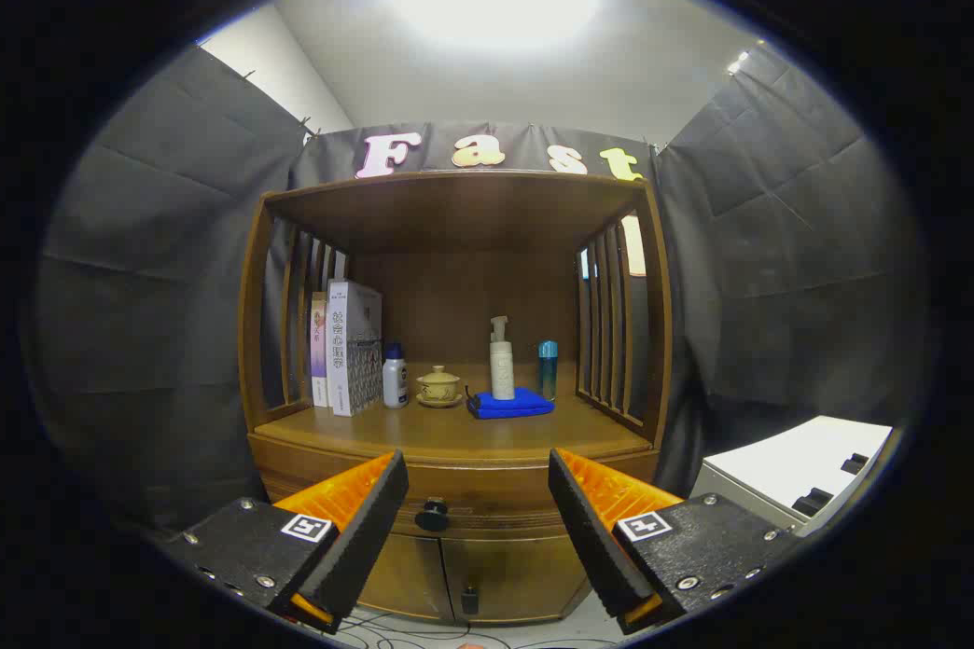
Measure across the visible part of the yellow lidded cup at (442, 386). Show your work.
True size ≈ 8.8 cm
Edge pixels: (416, 386), (464, 386)
Size in pixels = 464 − 416 = 48 px
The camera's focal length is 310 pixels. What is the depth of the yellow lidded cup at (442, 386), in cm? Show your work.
Depth = focal length × true size ÷ size in pixels = 310 × 8.8 ÷ 48 = 56.8 cm
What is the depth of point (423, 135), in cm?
116.4
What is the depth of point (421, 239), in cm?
56.4
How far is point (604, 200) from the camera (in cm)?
36.1
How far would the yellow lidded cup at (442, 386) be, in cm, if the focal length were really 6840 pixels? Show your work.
Depth = focal length × true size ÷ size in pixels = 6840 × 8.8 ÷ 48 = 1254.0 cm
